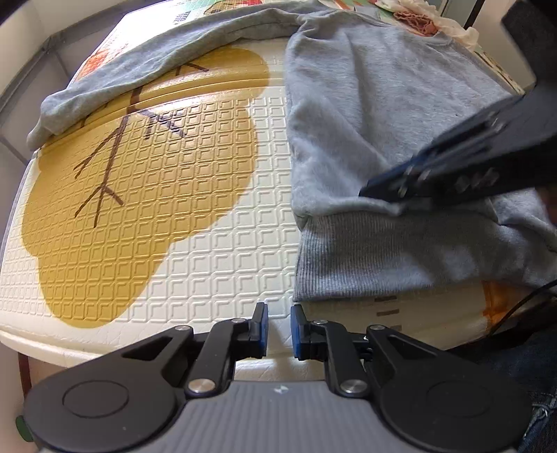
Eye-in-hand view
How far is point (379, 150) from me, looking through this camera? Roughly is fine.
Around 22cm.
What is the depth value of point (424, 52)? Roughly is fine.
Around 31cm.
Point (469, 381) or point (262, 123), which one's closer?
Point (469, 381).
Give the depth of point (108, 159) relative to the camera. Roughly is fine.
Around 23cm.
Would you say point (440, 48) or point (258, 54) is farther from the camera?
Point (440, 48).
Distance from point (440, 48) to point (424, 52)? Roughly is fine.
Around 11cm.
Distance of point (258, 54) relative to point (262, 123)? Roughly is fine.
Around 14cm.
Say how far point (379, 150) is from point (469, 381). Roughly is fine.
Around 21cm.
